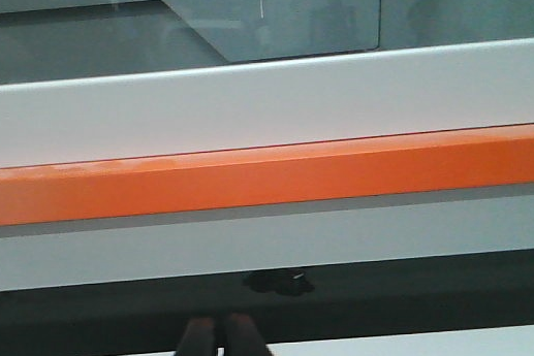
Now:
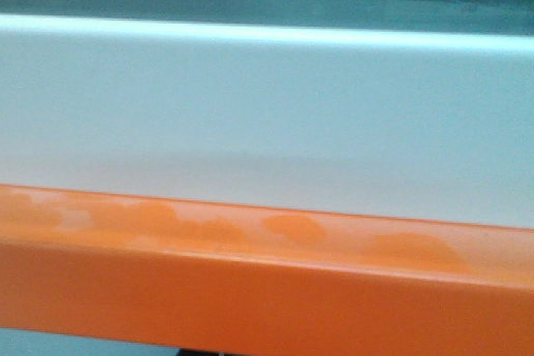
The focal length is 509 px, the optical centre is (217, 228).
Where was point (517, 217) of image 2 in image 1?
[202, 70]
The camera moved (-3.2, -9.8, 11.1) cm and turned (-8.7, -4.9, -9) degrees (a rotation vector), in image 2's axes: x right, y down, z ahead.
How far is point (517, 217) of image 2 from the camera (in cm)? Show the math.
Match in image 1: (202, 70)
Lens distortion: small
Without the rotation = (202, 70) rotated by (8.7, 4.9, 9) degrees = (279, -17)
Disparity in x = 279 − 517 = -238 px
Pixels from centre = 279 − 217 = 62 px
Depth = (focal length × move right − pixels from centre × move ahead) ÷ disparity = (509 × (-3.2) − 62 × 11.1) ÷ (-238) = (-1628.8 − 688.2) ÷ (-238) = -2317 ÷ (-238) = 9.7 cm
